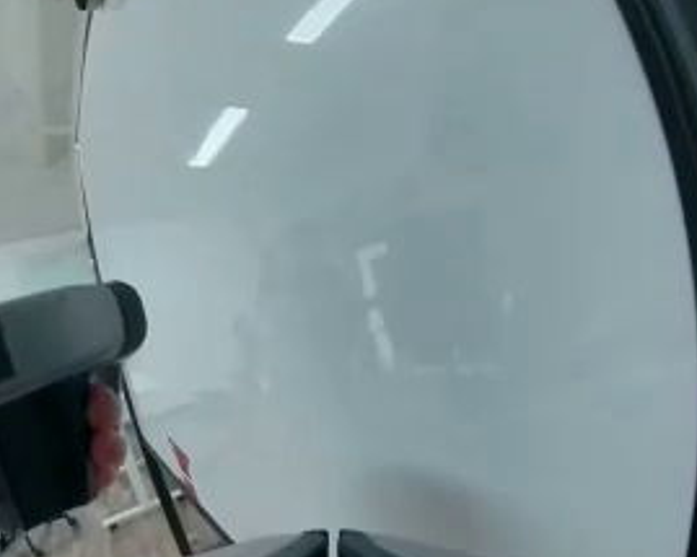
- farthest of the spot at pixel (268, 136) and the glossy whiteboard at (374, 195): the spot at pixel (268, 136)
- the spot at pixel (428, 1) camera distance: 0.124 m
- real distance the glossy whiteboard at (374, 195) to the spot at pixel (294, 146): 0.063 m
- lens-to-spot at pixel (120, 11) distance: 0.434 m
